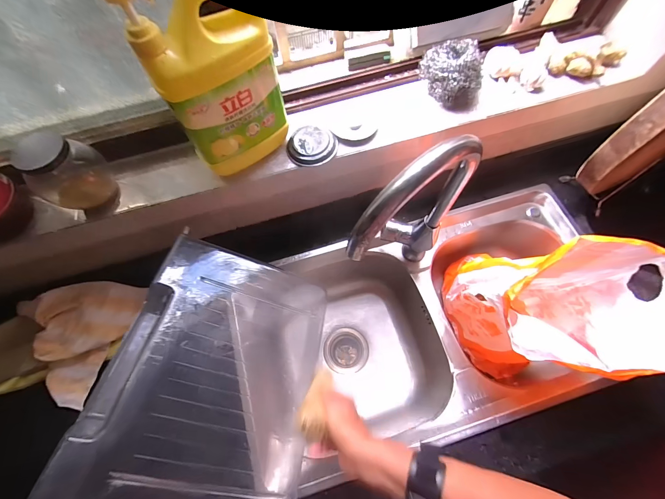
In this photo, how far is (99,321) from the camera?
1.755 feet

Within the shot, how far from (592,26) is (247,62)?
71.2cm

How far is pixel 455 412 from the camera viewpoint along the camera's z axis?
64.8 cm

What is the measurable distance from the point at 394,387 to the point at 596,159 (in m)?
0.590

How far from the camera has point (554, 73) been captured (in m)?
0.537

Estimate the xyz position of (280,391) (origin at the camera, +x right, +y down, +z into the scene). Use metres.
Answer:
(-0.118, 0.325, 0.667)

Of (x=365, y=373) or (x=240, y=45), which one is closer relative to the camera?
(x=240, y=45)

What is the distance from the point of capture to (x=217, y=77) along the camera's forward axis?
0.331 meters

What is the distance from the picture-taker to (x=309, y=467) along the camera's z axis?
47.9cm

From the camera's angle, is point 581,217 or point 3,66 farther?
point 581,217

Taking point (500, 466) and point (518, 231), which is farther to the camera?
point (518, 231)

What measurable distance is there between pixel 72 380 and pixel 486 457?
730mm

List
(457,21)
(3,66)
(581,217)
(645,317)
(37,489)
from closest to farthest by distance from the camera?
(37,489), (3,66), (645,317), (457,21), (581,217)

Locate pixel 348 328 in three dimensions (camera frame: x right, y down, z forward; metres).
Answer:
(0.042, 0.206, 0.758)

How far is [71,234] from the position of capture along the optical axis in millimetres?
489

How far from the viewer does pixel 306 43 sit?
1.958 ft

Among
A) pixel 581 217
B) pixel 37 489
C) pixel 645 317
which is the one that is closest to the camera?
pixel 37 489

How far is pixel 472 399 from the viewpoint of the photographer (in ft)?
1.718

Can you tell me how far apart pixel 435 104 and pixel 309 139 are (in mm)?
241

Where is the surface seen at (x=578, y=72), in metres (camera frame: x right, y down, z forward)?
(0.442, -0.317, 0.524)

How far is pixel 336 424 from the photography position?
1.222ft

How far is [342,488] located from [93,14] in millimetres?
722

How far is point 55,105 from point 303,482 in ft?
2.187
